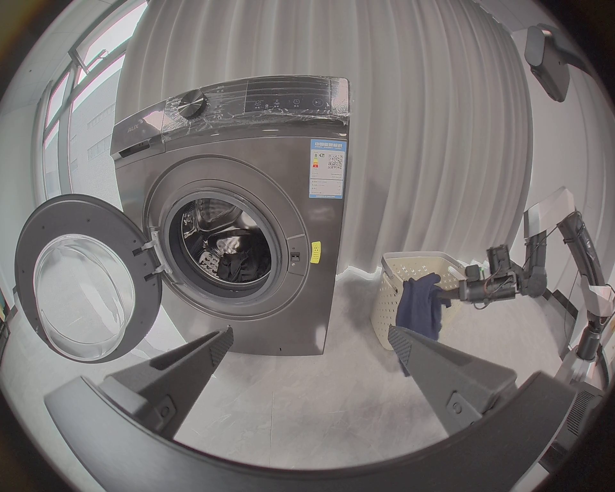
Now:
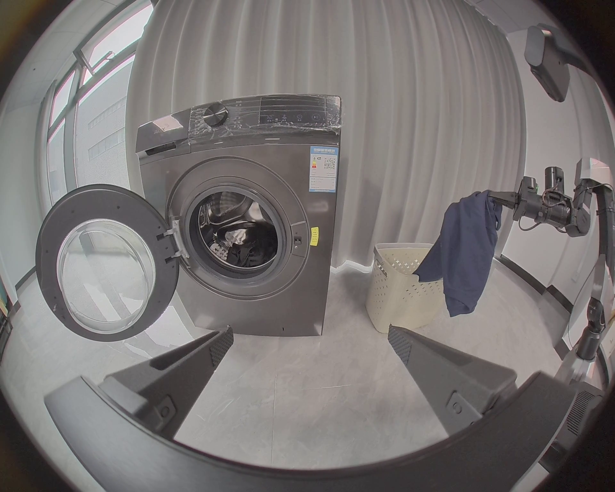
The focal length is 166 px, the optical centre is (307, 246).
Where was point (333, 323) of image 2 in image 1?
[336, 339]
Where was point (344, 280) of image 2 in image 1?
[347, 289]
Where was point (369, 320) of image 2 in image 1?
[375, 335]
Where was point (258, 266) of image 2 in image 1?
[250, 281]
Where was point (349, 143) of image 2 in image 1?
[353, 140]
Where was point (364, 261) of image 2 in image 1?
[368, 267]
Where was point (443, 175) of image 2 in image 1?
[452, 176]
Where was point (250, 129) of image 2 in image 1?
[233, 120]
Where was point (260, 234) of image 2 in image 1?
[254, 242]
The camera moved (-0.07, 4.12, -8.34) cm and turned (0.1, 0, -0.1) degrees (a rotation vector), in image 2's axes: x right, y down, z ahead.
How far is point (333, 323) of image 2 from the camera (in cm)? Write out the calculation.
Match in image 1: (336, 339)
Lens distortion: too large to triangulate
Estimated depth ~ 75.9 cm
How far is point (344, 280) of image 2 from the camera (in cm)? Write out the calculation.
Match in image 1: (347, 289)
Lens distortion: small
With the camera's turn undone = (347, 289) rotated by (-0.1, 0, 0.1) degrees = (347, 289)
Shift in y = 289 - 280 = 9 px, too small to triangulate
Estimated depth ~ 107.3 cm
